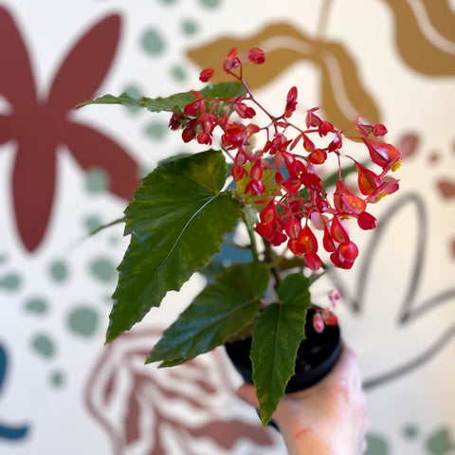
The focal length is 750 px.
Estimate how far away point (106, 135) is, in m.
1.12
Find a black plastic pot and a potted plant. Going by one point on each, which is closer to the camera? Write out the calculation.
Black plastic pot: at (305, 359), depth ≈ 77.3 cm
Potted plant: at (255, 202), depth ≈ 60.6 cm
Depths: 60.6 < 77.3
Answer: potted plant
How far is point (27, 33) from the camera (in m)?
1.13
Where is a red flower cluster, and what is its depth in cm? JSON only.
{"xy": [293, 168], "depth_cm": 57.4}
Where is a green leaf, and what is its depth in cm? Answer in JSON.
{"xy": [171, 233], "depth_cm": 60.5}
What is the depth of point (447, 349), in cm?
103.7
